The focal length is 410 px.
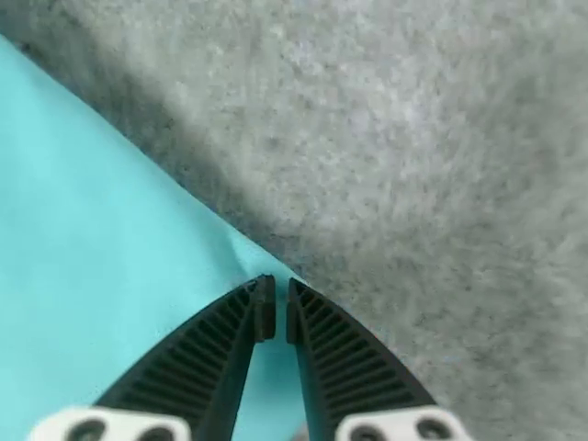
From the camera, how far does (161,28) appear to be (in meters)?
0.131

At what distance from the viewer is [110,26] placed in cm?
12.9

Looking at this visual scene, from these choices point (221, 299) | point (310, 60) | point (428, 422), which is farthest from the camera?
point (310, 60)

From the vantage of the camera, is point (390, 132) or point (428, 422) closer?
point (428, 422)

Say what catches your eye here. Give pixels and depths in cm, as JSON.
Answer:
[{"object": "teal shirt", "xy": [93, 258], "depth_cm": 12.9}, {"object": "table", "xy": [413, 138], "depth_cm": 14.4}]

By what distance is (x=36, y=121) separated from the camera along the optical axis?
12.1 centimetres

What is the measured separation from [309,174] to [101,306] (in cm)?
8.0

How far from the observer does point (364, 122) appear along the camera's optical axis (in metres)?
0.142

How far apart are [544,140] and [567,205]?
1.03 inches

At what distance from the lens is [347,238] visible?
0.482 feet

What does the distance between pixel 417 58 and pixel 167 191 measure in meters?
0.094

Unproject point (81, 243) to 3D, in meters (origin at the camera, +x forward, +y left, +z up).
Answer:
(0.128, 0.068, -0.007)

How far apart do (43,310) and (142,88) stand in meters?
0.077

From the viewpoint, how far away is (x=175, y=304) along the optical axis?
0.438 feet

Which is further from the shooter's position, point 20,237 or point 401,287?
point 401,287

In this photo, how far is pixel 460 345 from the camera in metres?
0.158

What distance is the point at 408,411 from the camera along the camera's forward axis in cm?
7.6

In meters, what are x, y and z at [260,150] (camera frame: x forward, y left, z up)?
(0.140, 0.014, 0.024)
